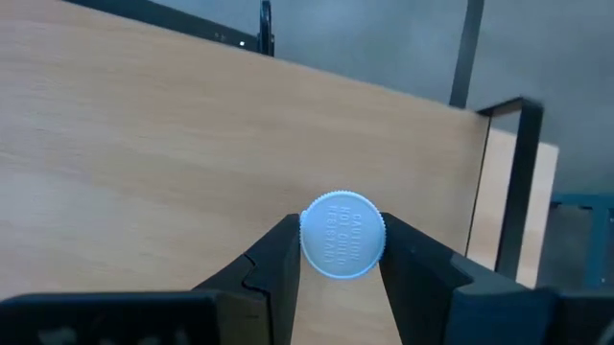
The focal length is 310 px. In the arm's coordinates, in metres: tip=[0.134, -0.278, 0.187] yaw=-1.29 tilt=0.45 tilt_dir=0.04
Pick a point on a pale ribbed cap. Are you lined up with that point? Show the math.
Pale ribbed cap: pixel (342, 235)
Spot straight below the gripper: (342, 225)
Gap right in the picture ≈ -0.004 m
Gap up in the picture ≈ -0.002 m
Picture right, in the arm's axes = (cos(yaw), sin(yaw)) = (cos(-1.29), sin(-1.29)) = (0.277, -0.961)
Picture up, in the arm's axes = (-sin(yaw), cos(yaw)) = (0.961, 0.277)
Move = gap right × picture right + gap up × picture up = -0.004 × (0.277, -0.961) + (-0.002) × (0.961, 0.277) = (-0.003, 0.003) m
Goal = tip + move = (0.134, -0.278) + (-0.003, 0.003) = (0.131, -0.275) m
Distance to move = √((-0.003)² + 0.003²) = 0.004 m
Lined up (within 0.02 m)? 0.004 < 0.02, so yes
